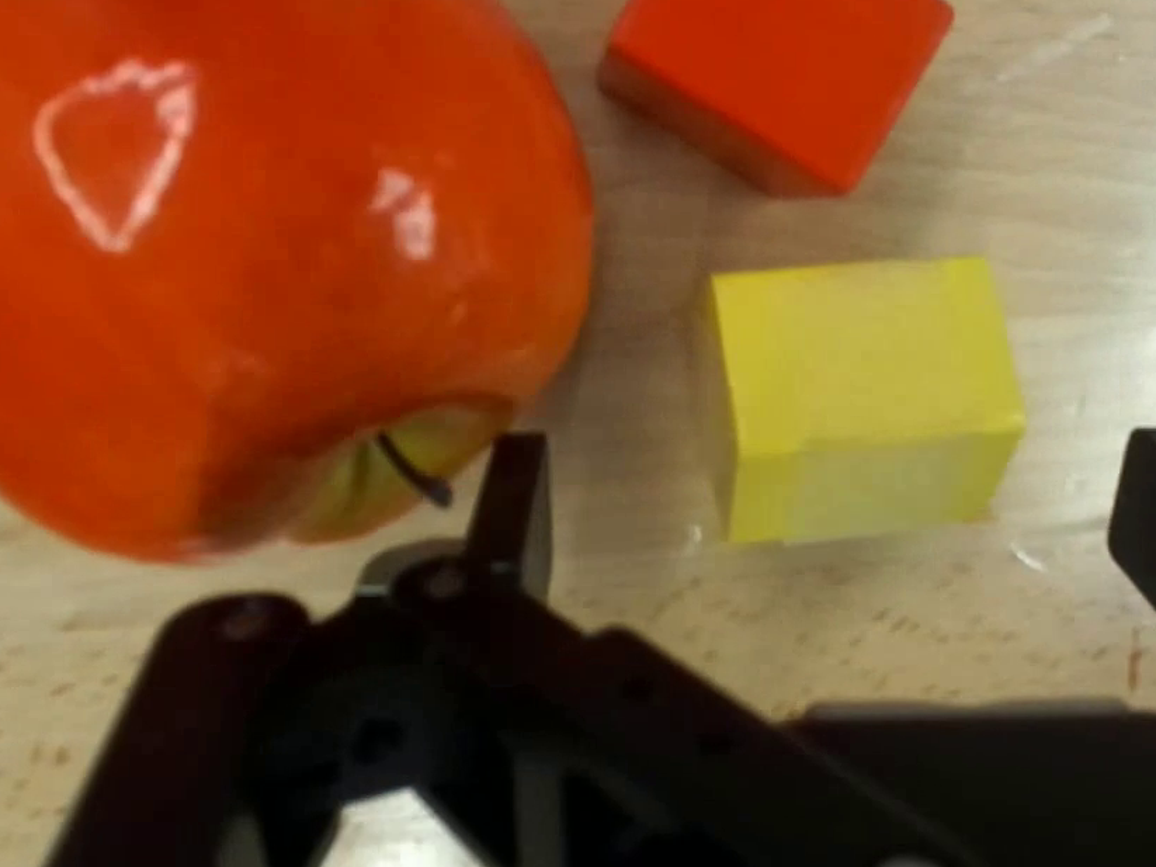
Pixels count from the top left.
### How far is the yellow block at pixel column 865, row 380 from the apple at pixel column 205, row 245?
3.2 inches

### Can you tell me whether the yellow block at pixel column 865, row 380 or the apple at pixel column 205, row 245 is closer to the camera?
the apple

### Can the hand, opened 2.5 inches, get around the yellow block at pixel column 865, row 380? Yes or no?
yes

